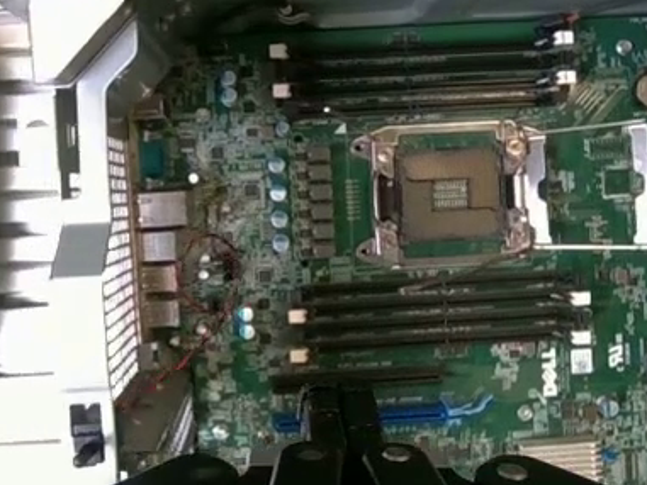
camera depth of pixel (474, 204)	359 millimeters
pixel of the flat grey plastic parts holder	Not in frame
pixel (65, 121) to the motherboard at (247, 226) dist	150 millimeters
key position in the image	Key not visible
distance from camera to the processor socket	359 millimeters
